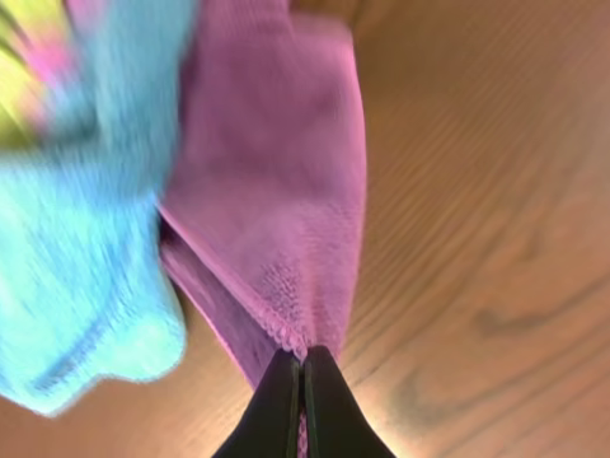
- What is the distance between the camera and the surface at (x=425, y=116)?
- I'd estimate 26.9 centimeters.
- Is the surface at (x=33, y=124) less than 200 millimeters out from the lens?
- no
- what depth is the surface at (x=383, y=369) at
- Roughly 26.8 centimeters.
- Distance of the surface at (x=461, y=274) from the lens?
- Maybe 26.8 centimeters.
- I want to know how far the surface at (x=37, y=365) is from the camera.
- 26.0 centimeters.
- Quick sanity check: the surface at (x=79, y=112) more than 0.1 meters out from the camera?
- yes
